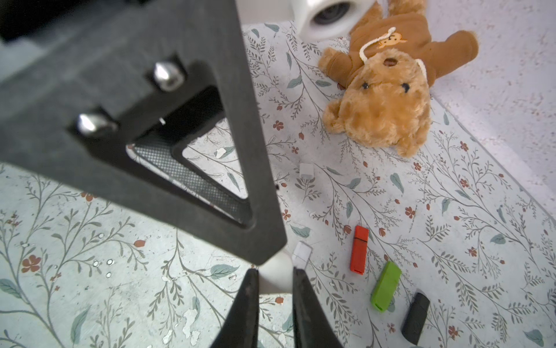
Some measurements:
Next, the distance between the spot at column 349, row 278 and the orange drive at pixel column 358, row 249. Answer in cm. Roughly 3.6 centimeters.
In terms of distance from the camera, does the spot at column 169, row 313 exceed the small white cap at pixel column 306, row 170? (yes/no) No
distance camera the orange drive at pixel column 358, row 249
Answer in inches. 10.0 inches from the camera.
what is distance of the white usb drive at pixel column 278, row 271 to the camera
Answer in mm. The camera is 91 millimeters from the white usb drive at pixel column 278, row 271.
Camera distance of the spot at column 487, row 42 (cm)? That's 33.9 centimeters.
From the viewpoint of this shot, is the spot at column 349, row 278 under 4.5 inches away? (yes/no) No
